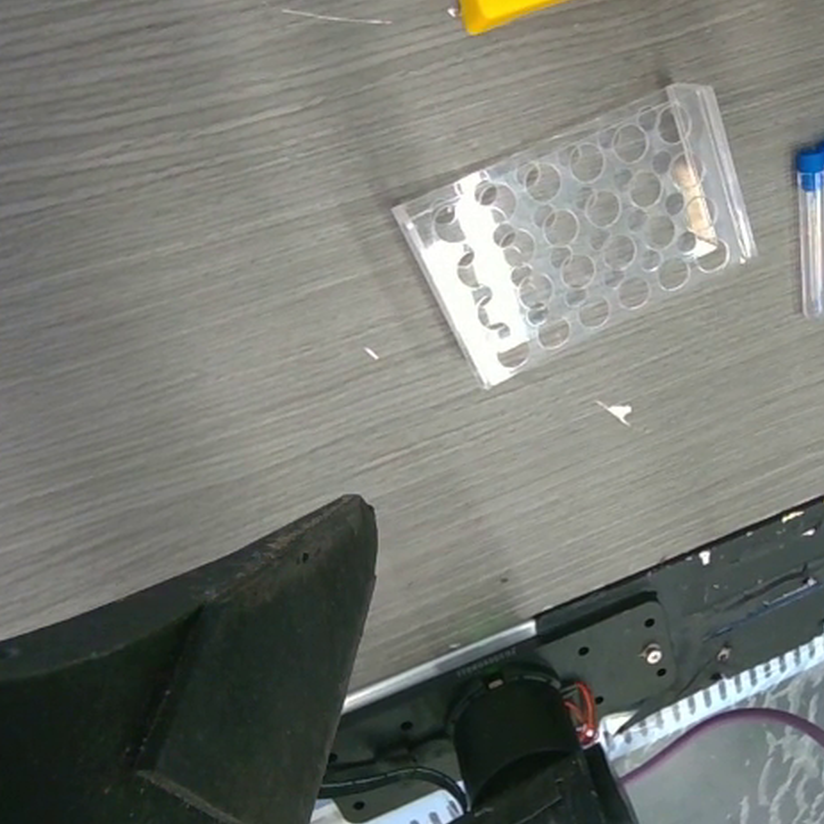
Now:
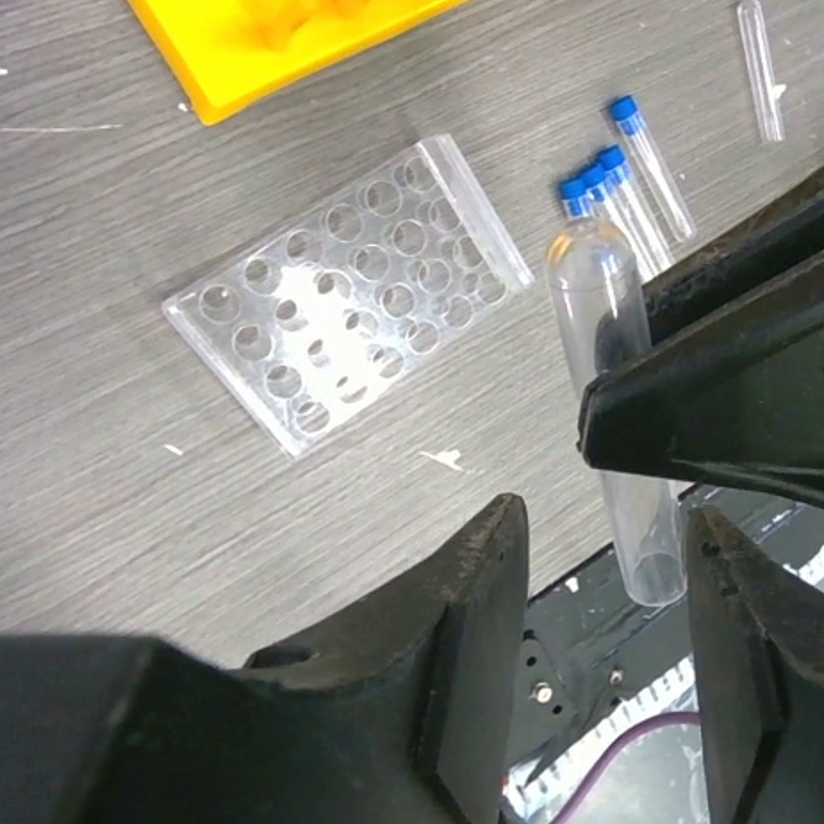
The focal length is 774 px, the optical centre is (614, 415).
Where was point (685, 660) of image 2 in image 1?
[794, 652]
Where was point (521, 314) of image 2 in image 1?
[726, 282]
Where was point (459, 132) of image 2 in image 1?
[712, 82]
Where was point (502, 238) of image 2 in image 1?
[735, 202]
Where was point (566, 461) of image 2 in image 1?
[730, 436]
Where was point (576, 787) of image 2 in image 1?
[663, 747]
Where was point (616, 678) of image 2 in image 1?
[723, 655]
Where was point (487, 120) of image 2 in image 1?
[743, 73]
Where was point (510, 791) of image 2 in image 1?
[597, 734]
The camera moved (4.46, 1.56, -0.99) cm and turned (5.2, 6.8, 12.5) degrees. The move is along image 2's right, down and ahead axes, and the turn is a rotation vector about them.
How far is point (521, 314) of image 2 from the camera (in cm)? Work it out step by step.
In image 1: (726, 282)
Lens distortion: small
With the camera's turn undone = (726, 282) rotated by (-5.2, -6.8, -12.5) degrees = (610, 343)
Parallax in x = 610 - 521 = 89 px
Pixels from centre = 610 - 614 = -4 px
Depth = (focal length · move right - pixels from centre · move ahead) / parallax = (774 · 4.46 - (-4) · (-0.99)) / 89 = (3452.04 - 3.96) / 89 = 3448.08 / 89 = 38.7 cm
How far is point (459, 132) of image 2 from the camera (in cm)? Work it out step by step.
In image 1: (712, 82)
Lens distortion: small
With the camera's turn undone = (712, 82) rotated by (-5.2, -6.8, -12.5) degrees = (554, 160)
Parallax in x = 554 - 459 = 95 px
Pixels from centre = 554 - 614 = -60 px
Depth = (focal length · move right - pixels from centre · move ahead) / parallax = (774 · 4.46 - (-60) · (-0.99)) / 95 = (3452.04 - 59.4) / 95 = 3392.64 / 95 = 35.7 cm
